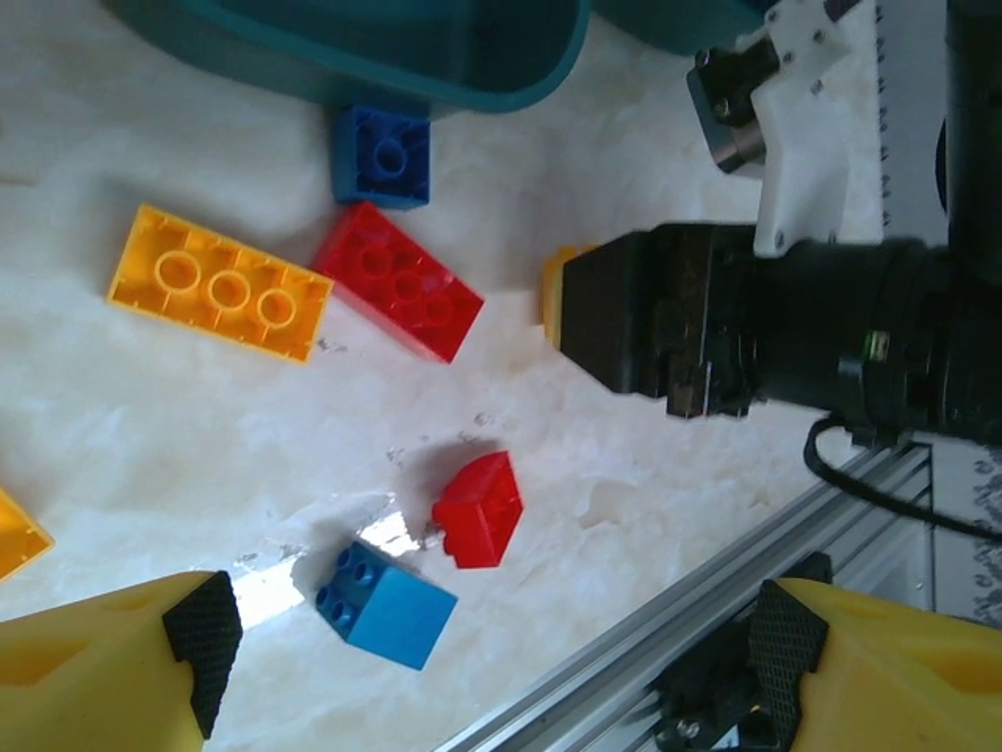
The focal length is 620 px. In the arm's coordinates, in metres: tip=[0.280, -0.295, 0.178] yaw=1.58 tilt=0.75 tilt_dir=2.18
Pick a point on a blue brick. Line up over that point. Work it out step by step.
Blue brick: at (384, 610)
Going straight down, the gripper lands at: (221, 454)
Error right in the image ≈ 0.048 m
Error up in the image ≈ -0.059 m
Image right, in the arm's axes = (cos(yaw), sin(yaw)) = (cos(1.58), sin(1.58)) = (-0.009, 1.000)
Image up, in the arm's axes = (-sin(yaw), cos(yaw)) = (-1.000, -0.009)
Move = error right × image right + error up × image up = 0.048 × (-0.009, 1.000) + (-0.059) × (-1.000, -0.009) = (0.059, 0.049) m
Target = tip + move = (0.280, -0.295) + (0.059, 0.049) = (0.339, -0.246) m
Distance to move = √(0.059² + 0.049²) = 0.077 m
Lined up already (within 0.02 m)? 0.077 ≥ 0.02, so no
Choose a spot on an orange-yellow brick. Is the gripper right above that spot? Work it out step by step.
Orange-yellow brick: at (185, 274)
Going straight down, the gripper lands at: (221, 454)
Error right in the image ≈ -0.015 m
Error up in the image ≈ 0.062 m
Image right, in the arm's axes = (cos(yaw), sin(yaw)) = (cos(1.58), sin(1.58)) = (-0.009, 1.000)
Image up, in the arm's axes = (-sin(yaw), cos(yaw)) = (-1.000, -0.009)
Move = error right × image right + error up × image up = -0.015 × (-0.009, 1.000) + 0.062 × (-1.000, -0.009) = (-0.062, -0.016) m
Target = tip + move = (0.280, -0.295) + (-0.062, -0.016) = (0.218, -0.311) m
Distance to move = √((-0.062)² + (-0.016)²) = 0.064 m
Lined up (within 0.02 m)? 0.064 ≥ 0.02, so no
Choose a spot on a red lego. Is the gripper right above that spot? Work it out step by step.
Red lego: at (384, 274)
Going straight down, the gripper lands at: (221, 454)
Error right in the image ≈ 0.053 m
Error up in the image ≈ 0.067 m
Image right, in the arm's axes = (cos(yaw), sin(yaw)) = (cos(1.58), sin(1.58)) = (-0.009, 1.000)
Image up, in the arm's axes = (-sin(yaw), cos(yaw)) = (-1.000, -0.009)
Move = error right × image right + error up × image up = 0.053 × (-0.009, 1.000) + 0.067 × (-1.000, -0.009) = (-0.067, 0.052) m
Target = tip + move = (0.280, -0.295) + (-0.067, 0.052) = (0.213, -0.243) m
Distance to move = √((-0.067)² + 0.052²) = 0.085 m
Lined up (within 0.02 m)? 0.085 ≥ 0.02, so no
